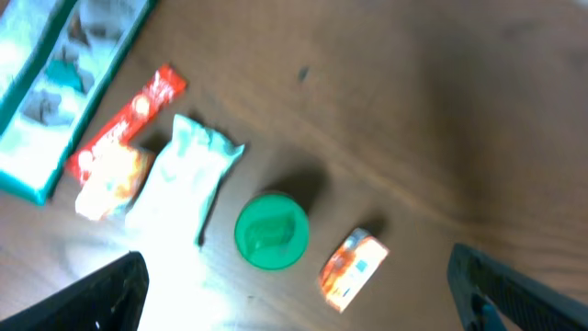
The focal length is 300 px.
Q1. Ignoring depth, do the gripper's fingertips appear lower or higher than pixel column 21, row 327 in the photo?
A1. Higher

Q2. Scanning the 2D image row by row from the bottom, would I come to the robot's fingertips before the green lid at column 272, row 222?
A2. Yes

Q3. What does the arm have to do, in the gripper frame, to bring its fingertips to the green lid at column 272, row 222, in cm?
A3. 1.7cm left, 8.1cm down and 14.1cm forward

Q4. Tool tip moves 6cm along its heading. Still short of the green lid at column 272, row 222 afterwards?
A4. Yes

